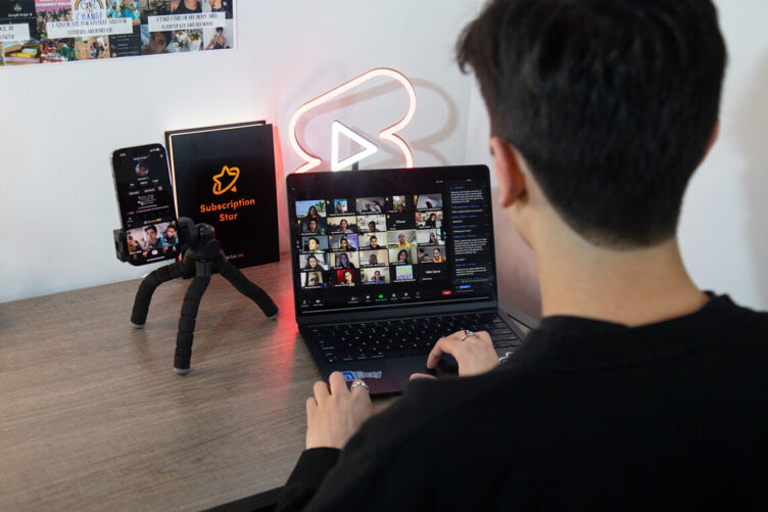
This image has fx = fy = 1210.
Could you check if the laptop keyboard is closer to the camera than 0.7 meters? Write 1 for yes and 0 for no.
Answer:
0
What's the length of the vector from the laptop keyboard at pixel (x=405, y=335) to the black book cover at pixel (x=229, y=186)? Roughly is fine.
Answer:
About 0.4 meters, straight-line.
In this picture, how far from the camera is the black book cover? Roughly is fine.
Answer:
Estimated at 1.8 meters.
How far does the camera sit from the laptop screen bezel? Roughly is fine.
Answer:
Roughly 1.7 meters from the viewpoint.
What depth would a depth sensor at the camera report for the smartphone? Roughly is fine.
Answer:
1.6 meters or so.
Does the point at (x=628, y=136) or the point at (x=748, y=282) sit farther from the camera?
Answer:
I think the point at (x=748, y=282).
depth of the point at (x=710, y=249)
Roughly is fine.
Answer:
That's 1.6 meters.
